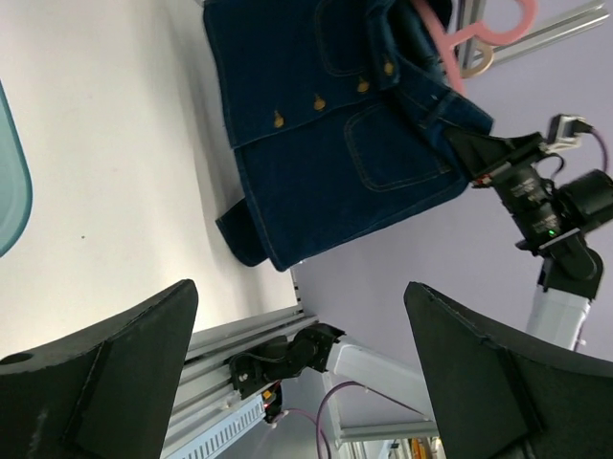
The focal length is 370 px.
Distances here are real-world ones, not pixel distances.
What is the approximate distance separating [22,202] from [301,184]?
0.399 meters

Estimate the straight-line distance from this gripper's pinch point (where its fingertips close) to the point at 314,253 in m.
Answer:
0.472

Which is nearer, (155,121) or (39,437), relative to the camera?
(39,437)

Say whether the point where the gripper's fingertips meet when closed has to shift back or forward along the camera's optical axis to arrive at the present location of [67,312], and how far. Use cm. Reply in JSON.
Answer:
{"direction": "forward", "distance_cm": 22.8}

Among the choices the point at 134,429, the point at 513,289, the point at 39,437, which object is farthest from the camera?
the point at 513,289

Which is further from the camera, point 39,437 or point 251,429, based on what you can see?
point 251,429

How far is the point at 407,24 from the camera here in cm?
50.3

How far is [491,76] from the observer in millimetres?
794

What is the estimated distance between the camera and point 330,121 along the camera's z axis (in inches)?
23.61

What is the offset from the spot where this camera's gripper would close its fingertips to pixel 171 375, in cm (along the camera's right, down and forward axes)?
(-4.1, 2.6, -3.2)

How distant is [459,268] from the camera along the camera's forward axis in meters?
0.847

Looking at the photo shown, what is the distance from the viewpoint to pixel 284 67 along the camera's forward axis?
610mm

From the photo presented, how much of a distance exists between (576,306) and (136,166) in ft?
2.028

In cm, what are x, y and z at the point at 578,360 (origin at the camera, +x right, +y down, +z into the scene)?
(4.8, 2.3, 6.5)

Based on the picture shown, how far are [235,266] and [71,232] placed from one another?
1.007 feet

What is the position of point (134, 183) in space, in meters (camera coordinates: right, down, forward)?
(-0.236, -0.068, 0.507)

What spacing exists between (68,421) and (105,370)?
1.3 centimetres

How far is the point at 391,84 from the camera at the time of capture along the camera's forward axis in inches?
20.24

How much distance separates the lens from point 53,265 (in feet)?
1.235

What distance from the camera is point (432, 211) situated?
853mm

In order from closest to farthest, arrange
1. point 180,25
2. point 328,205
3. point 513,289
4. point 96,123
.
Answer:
point 96,123 → point 328,205 → point 180,25 → point 513,289

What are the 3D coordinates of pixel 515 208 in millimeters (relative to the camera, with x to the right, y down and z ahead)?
(287, -33, 511)

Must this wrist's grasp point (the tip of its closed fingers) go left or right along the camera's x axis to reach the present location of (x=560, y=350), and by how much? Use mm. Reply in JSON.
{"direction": "right", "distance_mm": 53}

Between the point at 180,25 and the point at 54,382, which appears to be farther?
the point at 180,25

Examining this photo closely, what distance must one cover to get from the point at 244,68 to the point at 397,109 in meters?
0.270

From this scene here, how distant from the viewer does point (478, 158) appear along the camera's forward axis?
0.510 meters

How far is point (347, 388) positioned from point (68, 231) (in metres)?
0.754
